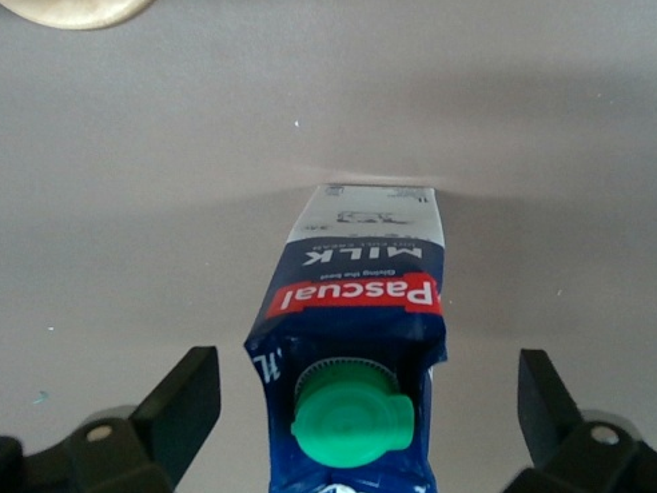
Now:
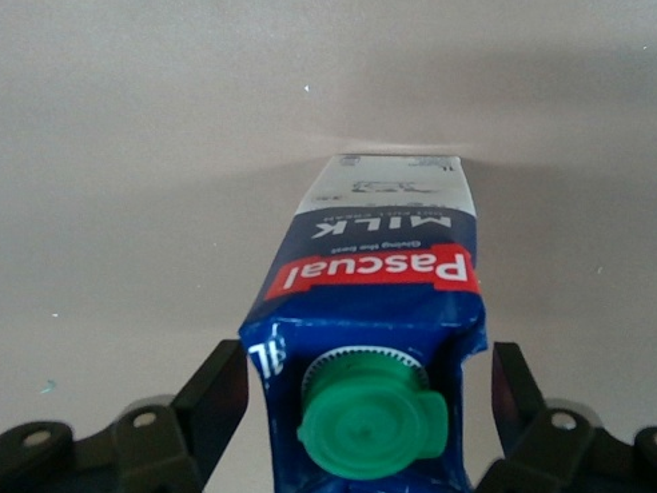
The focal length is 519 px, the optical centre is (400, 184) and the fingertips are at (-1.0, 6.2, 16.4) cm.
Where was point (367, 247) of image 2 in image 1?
[350, 275]
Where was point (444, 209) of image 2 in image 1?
[416, 240]
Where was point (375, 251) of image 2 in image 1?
[357, 278]
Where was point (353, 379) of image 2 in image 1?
[337, 384]
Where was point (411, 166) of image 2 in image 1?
[390, 197]
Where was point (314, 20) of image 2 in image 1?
[305, 63]
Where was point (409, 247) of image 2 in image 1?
[385, 275]
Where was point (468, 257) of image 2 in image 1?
[434, 284]
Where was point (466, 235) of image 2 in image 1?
[434, 265]
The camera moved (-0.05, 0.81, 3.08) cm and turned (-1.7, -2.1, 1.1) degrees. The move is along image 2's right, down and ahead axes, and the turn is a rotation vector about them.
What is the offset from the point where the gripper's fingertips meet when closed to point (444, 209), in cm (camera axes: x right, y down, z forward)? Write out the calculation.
Same point in image 1: (416, 240)
Lens distortion: small
With the camera's turn undone = (416, 240) rotated by (1.7, 2.1, -1.1) degrees = (436, 224)
Shift in y = 224 − 209 = 15 px
Pixels from centre = 224 − 184 = 40 px
Depth = (focal length × move down − pixels from centre × move ahead) / shift = (519 × 0.81 − 40 × 3.08) / 15 = (420.39 − 123.2) / 15 = 297.19 / 15 = 19.8 cm
Right of the camera = (x − centre x) × depth / focal length = (444 − 400) × 19.8 / 519 = 1.7 cm
Down from the camera = (y − centre y) × depth / focal length = (209 − 184) × 19.8 / 519 = 1.0 cm
From the fingertips = (right, down, depth) − fingertips = (1.7, 1.0, 19.8) − (-1.0, 6.2, 16.4) = (2.7, -5.2, 3.4) cm
If I closed now, would that point be between the fingertips? no
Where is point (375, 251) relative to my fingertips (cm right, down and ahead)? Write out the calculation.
Same point in image 1: (357, 278)
Lens distortion: small
With the camera's turn undone = (357, 278) rotated by (1.7, 2.1, -1.1) degrees = (378, 263)
Shift in y = 263 − 251 = 12 px
Pixels from centre = 263 − 184 = 79 px
Depth = (focal length × move down − pixels from centre × move ahead) / shift = (519 × 0.81 − 79 × 3.08) / 12 = (420.39 − 243.32) / 12 = 177.07 / 12 = 14.8 cm
Right of the camera = (x − centre x) × depth / focal length = (375 − 400) × 14.8 / 519 = -0.7 cm
Down from the camera = (y − centre y) × depth / focal length = (251 − 184) × 14.8 / 519 = 1.9 cm
From the fingertips = (right, down, depth) − fingertips = (-0.7, 1.9, 14.8) − (-1.0, 6.2, 16.4) = (0.3, -4.3, -1.6) cm
If I closed now, would that point be between the fingertips? no
